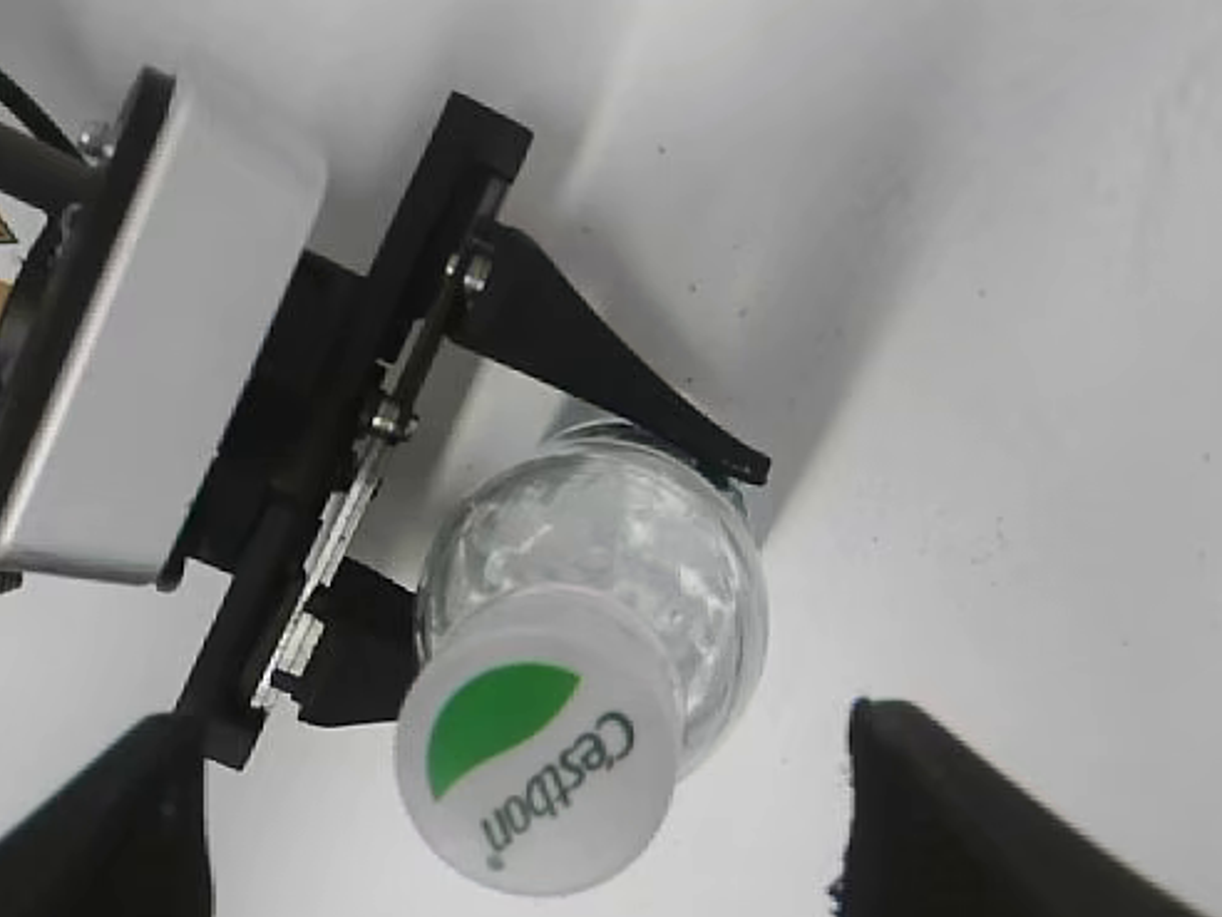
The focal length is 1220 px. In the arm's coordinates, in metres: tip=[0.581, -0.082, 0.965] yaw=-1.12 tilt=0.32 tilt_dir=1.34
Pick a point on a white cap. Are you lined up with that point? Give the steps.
White cap: pixel (542, 726)
Where the gripper would land: (544, 775)
Gap right in the image: about -0.001 m
Gap up in the image: about 0.005 m
Image right, in the arm's axes = (cos(yaw), sin(yaw)) = (cos(-1.12), sin(-1.12)) = (0.436, -0.900)
Image up, in the arm's axes = (-sin(yaw), cos(yaw)) = (0.900, 0.436)
Move = gap right * image right + gap up * image up = -0.001 * (0.436, -0.900) + 0.005 * (0.900, 0.436) = (0.004, 0.003) m
New position = tip + move = (0.581, -0.082) + (0.004, 0.003) = (0.585, -0.079) m
Length of the move = sqrt(0.004^2 + 0.003^2) = 0.005 m
Lined up (within 0.02 m)? 0.005 < 0.02, so yes
